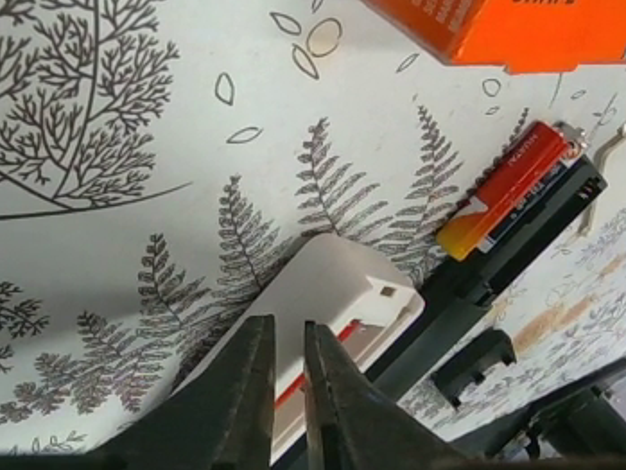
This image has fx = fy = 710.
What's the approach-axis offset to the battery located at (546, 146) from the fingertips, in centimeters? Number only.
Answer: 5.8
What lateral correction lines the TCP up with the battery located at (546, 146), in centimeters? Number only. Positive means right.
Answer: 6.7
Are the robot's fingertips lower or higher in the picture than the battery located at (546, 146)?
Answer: lower
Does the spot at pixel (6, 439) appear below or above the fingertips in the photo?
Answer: below
